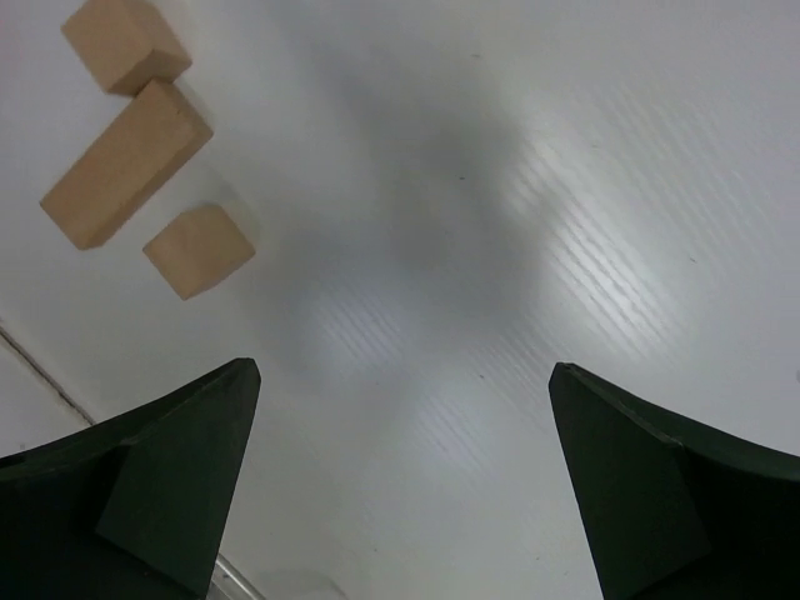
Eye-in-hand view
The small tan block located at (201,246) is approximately 4.0 cm in width.
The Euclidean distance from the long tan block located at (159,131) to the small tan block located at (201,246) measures 5.6 cm.
